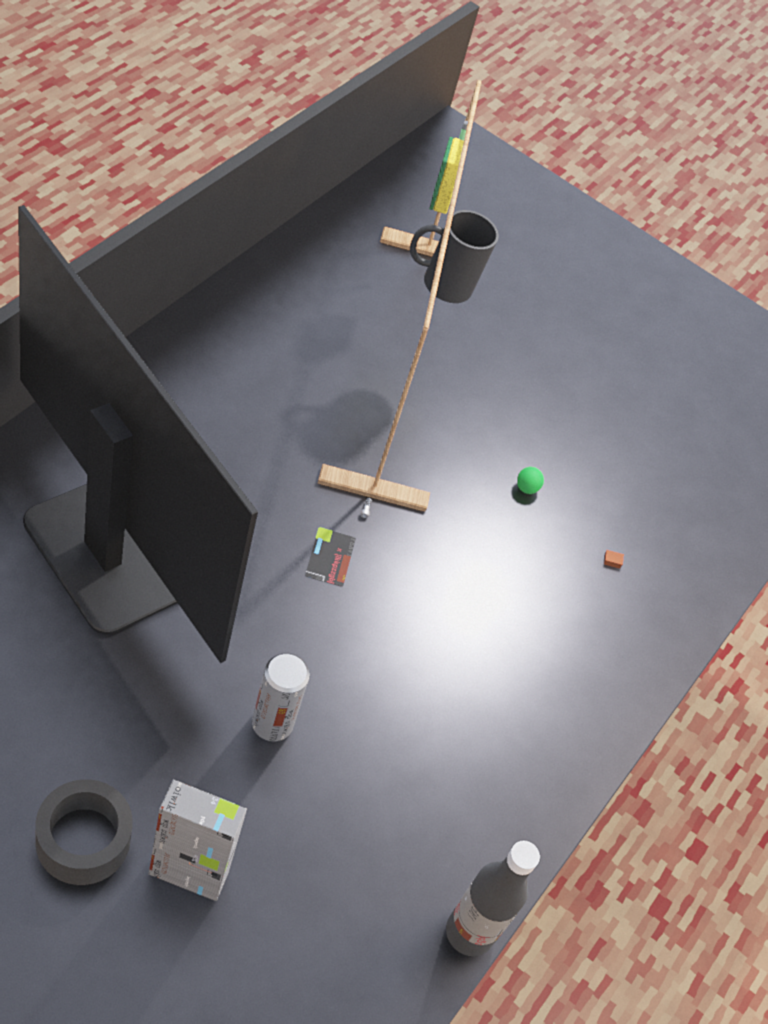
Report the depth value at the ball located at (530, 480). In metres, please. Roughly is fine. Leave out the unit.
2.0
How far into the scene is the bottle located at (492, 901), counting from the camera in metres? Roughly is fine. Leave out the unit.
1.5
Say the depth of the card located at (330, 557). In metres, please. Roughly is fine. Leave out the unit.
1.9
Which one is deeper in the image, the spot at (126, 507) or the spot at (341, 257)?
spot at (341, 257)
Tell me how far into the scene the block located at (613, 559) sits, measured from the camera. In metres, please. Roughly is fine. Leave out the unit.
2.0
